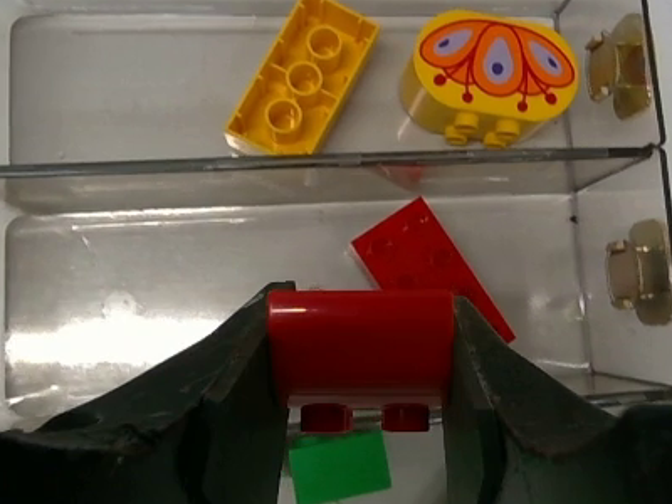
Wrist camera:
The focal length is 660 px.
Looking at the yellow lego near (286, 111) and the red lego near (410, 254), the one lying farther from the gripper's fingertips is the yellow lego.
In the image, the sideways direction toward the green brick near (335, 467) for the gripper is left.
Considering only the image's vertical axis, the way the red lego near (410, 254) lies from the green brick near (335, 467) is up.
